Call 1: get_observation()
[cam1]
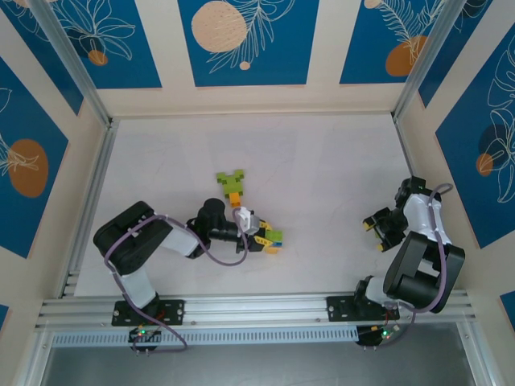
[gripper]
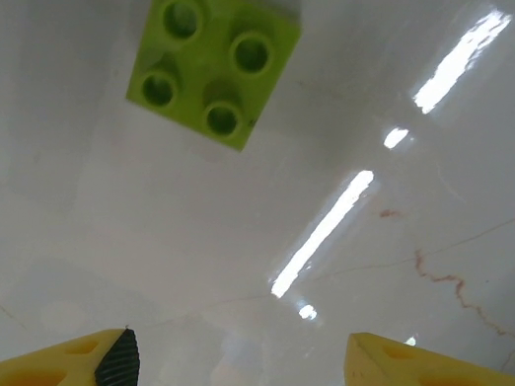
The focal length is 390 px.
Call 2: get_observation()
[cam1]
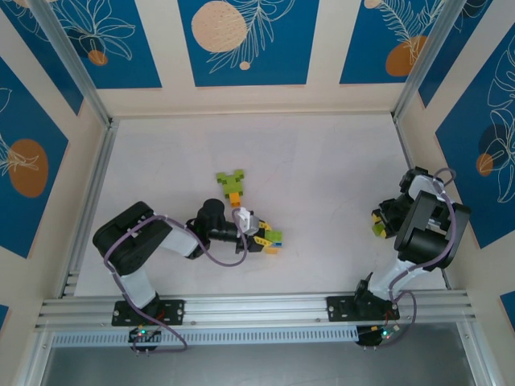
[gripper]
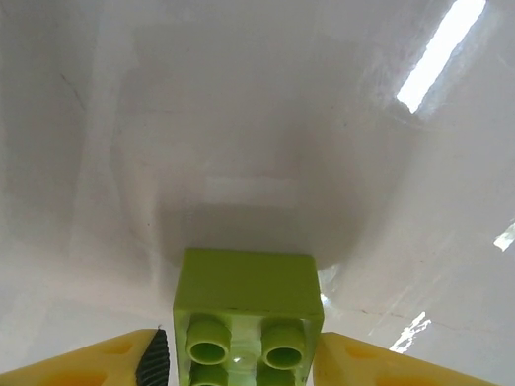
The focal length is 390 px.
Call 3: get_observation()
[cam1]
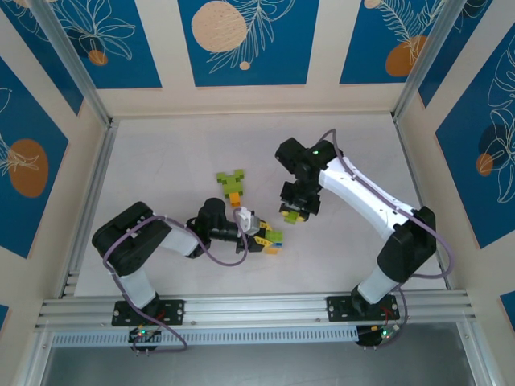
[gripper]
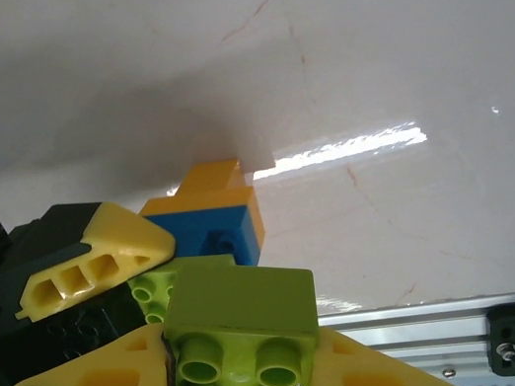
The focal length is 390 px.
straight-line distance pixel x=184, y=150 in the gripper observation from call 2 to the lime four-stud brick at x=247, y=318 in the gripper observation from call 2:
37 mm
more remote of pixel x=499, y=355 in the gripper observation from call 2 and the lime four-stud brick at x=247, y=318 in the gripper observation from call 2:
Pixel x=499, y=355 in the gripper observation from call 2
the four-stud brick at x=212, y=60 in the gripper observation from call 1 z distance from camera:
85 mm
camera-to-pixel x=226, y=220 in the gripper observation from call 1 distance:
132 mm
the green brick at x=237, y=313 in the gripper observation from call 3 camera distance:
79 mm
